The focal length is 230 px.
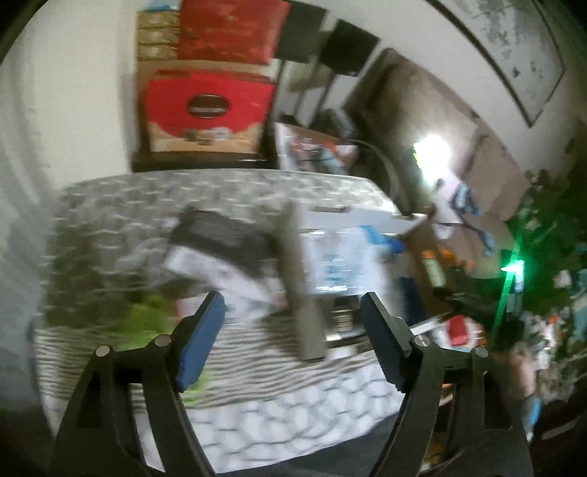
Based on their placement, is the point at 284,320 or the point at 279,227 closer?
the point at 284,320

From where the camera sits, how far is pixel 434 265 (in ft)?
1.06

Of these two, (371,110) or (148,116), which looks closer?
(148,116)

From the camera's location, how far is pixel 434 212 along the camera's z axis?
21.72 inches

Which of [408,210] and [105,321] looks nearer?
[105,321]

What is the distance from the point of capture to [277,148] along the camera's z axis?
633mm

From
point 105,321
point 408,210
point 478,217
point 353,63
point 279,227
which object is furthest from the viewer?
point 478,217

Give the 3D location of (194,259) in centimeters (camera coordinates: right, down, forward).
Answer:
(-10.5, 2.5, 23.0)

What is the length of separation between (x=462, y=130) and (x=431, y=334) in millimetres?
1106

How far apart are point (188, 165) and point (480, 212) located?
1679 millimetres

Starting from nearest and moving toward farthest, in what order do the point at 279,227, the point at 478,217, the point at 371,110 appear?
the point at 279,227 → the point at 371,110 → the point at 478,217

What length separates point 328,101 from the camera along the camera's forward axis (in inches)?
38.64

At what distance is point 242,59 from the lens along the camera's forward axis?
466mm

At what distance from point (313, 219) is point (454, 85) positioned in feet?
4.42

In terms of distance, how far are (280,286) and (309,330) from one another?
0.07m

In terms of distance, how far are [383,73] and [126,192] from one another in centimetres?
110.5

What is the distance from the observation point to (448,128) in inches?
31.42

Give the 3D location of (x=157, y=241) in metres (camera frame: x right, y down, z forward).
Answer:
(-0.165, 0.005, 0.245)

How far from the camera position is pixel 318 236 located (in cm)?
29.7

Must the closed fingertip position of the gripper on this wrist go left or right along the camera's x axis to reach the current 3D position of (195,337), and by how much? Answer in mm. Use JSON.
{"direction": "left", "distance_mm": 38}

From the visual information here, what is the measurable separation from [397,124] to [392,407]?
0.96m

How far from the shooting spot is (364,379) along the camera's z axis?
0.23 m

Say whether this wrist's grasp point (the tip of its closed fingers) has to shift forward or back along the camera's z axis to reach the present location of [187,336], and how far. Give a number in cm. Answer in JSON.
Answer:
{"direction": "back", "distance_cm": 5.5}

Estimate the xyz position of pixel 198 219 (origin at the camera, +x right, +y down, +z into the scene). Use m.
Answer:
(-0.102, -0.019, 0.234)

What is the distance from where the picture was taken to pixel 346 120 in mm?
924

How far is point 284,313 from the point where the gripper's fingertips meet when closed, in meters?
0.13

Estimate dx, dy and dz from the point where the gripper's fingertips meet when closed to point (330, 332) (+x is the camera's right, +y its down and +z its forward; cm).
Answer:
(4.0, 6.4, 8.6)
